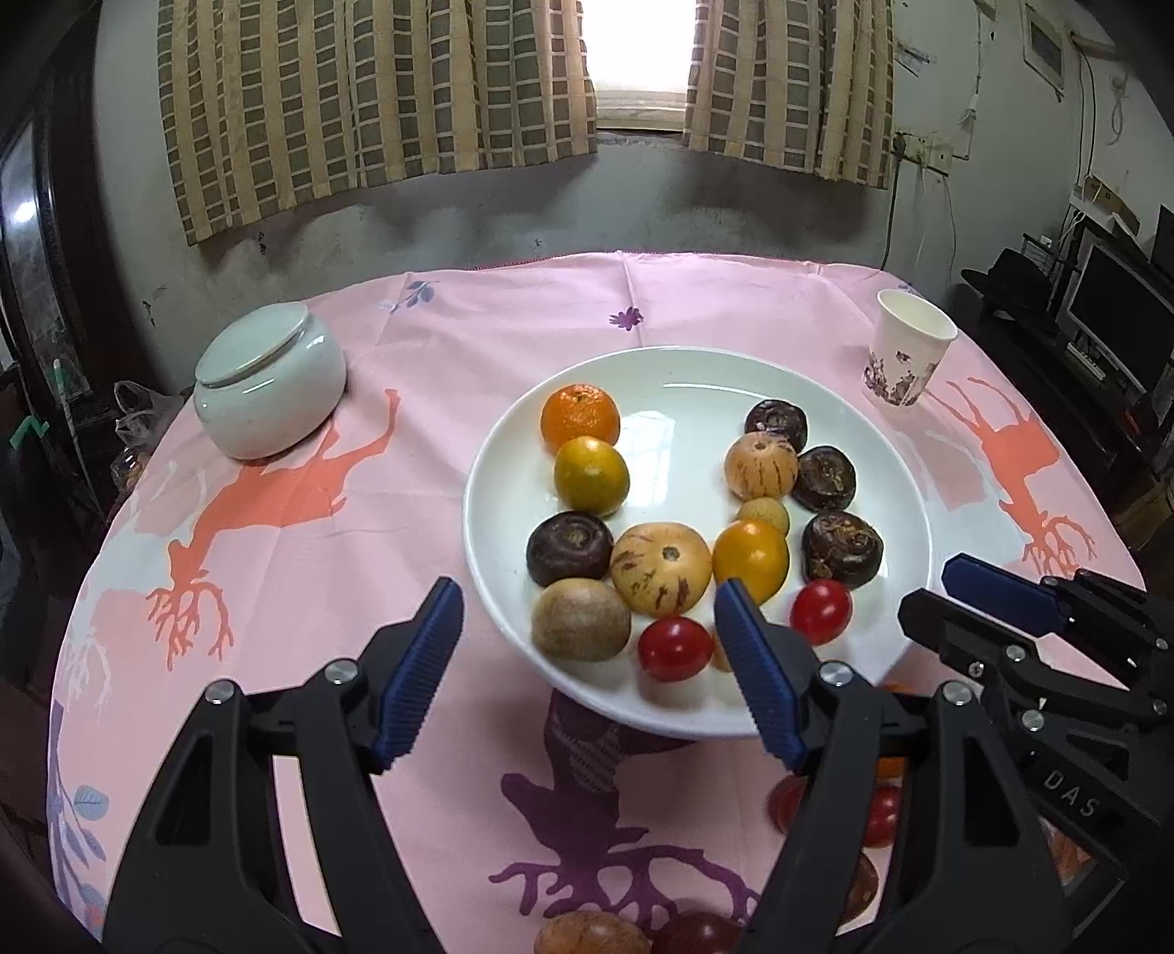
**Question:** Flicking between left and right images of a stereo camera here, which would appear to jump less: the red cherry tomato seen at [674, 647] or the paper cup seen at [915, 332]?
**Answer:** the paper cup

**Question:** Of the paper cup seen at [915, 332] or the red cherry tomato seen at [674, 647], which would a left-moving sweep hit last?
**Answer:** the red cherry tomato

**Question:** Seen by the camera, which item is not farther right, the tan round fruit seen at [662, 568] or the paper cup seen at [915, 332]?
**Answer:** the tan round fruit

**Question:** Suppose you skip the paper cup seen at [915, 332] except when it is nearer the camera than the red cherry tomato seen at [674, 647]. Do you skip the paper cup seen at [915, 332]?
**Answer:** yes

